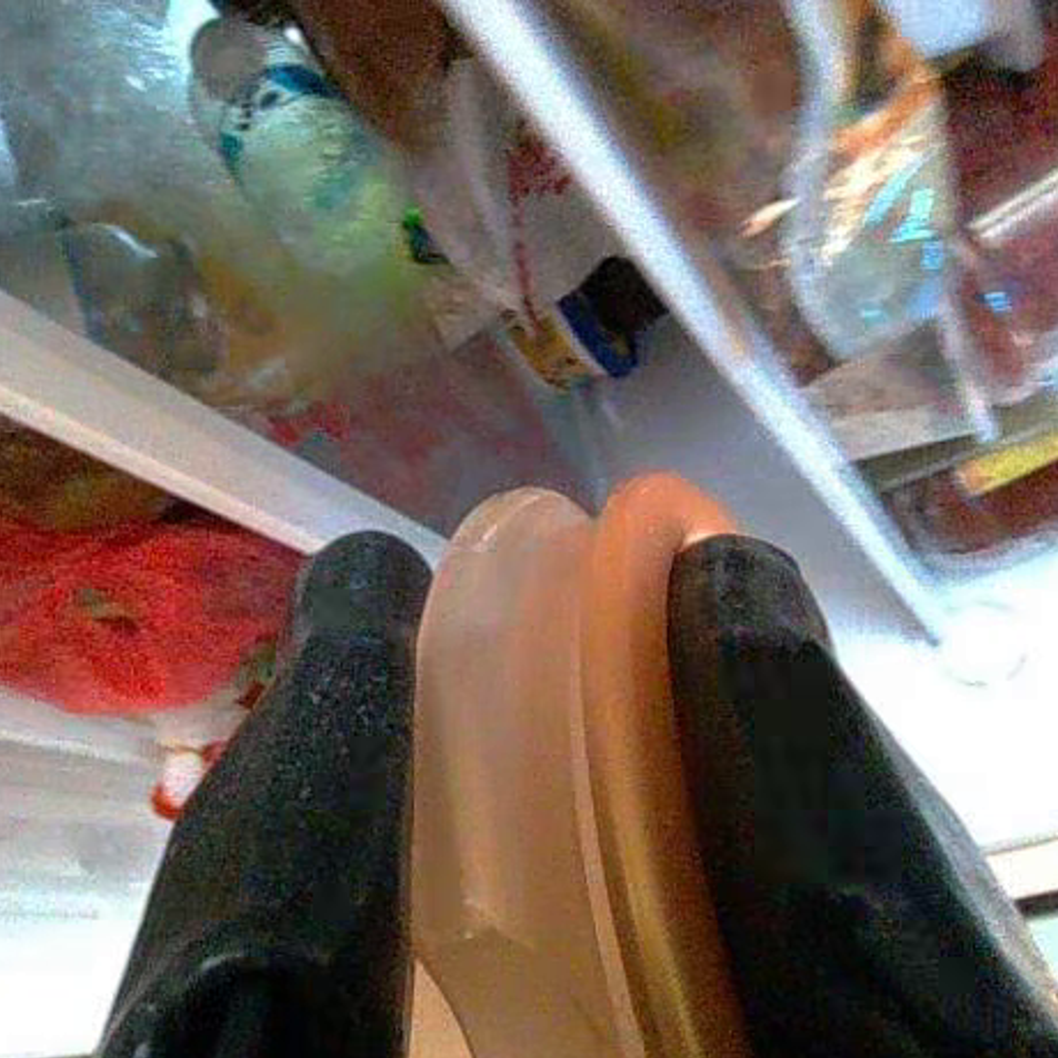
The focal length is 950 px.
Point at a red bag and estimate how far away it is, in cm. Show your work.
Location: (129, 619)
Endpoints: (78, 712), (98, 533)
Apparent span = √((98 − 78)² + (712 − 533)²) = 180 px
True span ≈ 8.5 cm
Distance = focal length × true span ÷ apparent span = 950 × 8.5 ÷ 180 = 44.9 cm
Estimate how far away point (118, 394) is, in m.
0.299
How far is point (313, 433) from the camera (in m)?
0.485
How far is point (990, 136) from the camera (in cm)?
27.8
